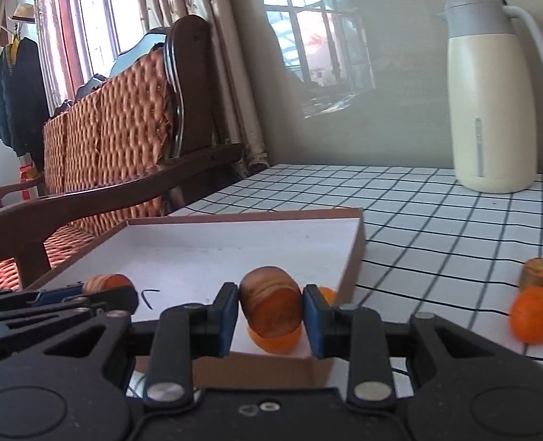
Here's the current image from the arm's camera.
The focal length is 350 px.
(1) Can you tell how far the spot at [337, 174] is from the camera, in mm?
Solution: That's 641 mm.
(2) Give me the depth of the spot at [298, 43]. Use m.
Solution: 0.686 m, roughly.
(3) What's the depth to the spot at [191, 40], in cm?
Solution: Somewhere near 73.0 cm.
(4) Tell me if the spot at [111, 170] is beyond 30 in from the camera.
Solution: yes
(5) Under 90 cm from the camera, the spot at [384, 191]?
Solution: yes
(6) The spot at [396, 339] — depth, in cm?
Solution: The spot at [396, 339] sits about 8.8 cm away.
